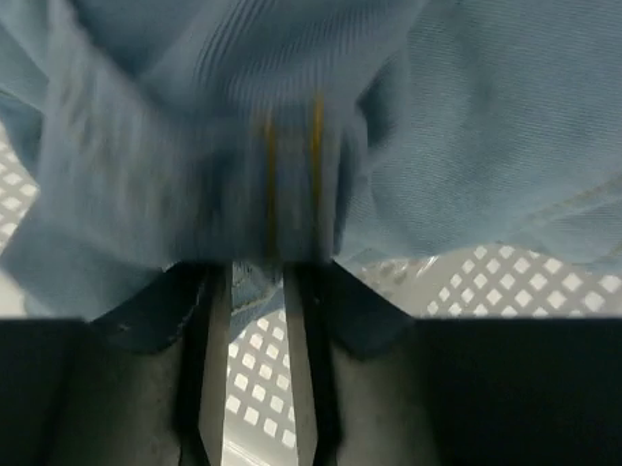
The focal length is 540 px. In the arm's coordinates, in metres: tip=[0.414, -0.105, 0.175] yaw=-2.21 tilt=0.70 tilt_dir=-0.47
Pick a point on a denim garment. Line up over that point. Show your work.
Denim garment: at (268, 42)
Where the gripper would land: (257, 227)
Gap right in the picture ≈ 0.007 m
Gap up in the picture ≈ 0.050 m
Picture right, in the arm's axes = (cos(yaw), sin(yaw)) = (cos(-2.21), sin(-2.21)) = (-0.597, -0.803)
Picture up, in the arm's axes = (-sin(yaw), cos(yaw)) = (0.803, -0.597)
Move = gap right × picture right + gap up × picture up = 0.007 × (-0.597, -0.803) + 0.050 × (0.803, -0.597) = (0.036, -0.035) m
New position = tip + move = (0.414, -0.105) + (0.036, -0.035) = (0.450, -0.140) m
Length of the move = √(0.036² + (-0.035)²) = 0.050 m
Lined up already (within 0.02 m)? 0.050 ≥ 0.02, so no
